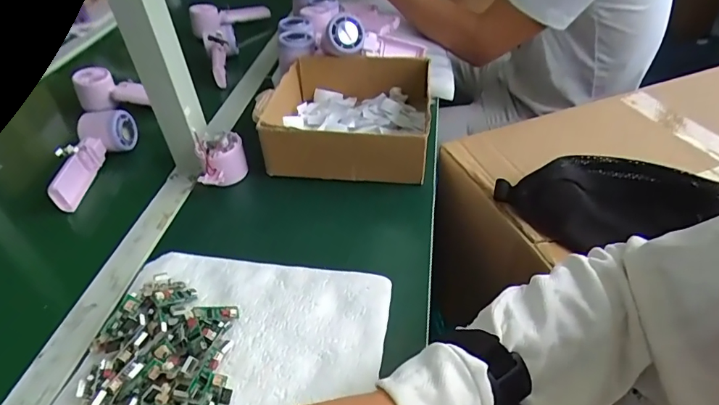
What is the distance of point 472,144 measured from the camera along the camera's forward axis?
1.939 ft

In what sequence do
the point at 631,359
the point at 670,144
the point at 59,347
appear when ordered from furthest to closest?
the point at 670,144 → the point at 59,347 → the point at 631,359

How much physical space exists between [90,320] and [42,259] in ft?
1.651

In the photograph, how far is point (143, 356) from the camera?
1.210 feet

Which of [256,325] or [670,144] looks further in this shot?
[670,144]

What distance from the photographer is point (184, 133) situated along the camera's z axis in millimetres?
548

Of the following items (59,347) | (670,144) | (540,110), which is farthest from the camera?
(540,110)

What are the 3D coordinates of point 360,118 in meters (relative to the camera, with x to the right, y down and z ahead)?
(0.001, -0.114, 0.611)

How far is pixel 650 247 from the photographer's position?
31.6 centimetres

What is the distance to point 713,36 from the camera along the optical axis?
79.17 inches

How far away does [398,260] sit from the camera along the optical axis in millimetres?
458

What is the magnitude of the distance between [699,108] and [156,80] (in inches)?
32.10

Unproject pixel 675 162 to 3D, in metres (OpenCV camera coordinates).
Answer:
(0.517, -0.066, 0.738)

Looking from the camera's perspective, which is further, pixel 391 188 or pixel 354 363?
pixel 391 188

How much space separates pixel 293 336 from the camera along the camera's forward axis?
1.275 ft

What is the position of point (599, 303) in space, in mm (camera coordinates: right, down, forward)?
(168, 71, 316)

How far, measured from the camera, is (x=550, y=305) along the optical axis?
0.312 metres

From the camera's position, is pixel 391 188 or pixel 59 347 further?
pixel 391 188

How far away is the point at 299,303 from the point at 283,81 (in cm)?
32.5

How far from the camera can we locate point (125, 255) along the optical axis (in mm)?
482

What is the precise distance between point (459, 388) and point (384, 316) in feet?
0.464

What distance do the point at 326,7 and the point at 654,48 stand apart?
22.65 inches

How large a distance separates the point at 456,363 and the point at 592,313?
110 mm
